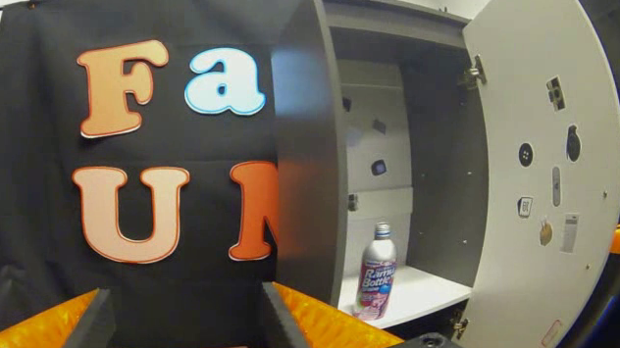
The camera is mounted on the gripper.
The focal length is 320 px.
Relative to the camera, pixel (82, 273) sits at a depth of 73.7 centimetres.
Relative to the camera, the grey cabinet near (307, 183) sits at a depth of 60.4 centimetres.
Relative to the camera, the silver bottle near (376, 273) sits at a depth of 54.2 centimetres.
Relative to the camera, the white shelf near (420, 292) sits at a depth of 63.9 centimetres.
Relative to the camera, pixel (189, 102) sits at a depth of 86.1 centimetres.
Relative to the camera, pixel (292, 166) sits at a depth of 69.2 centimetres.
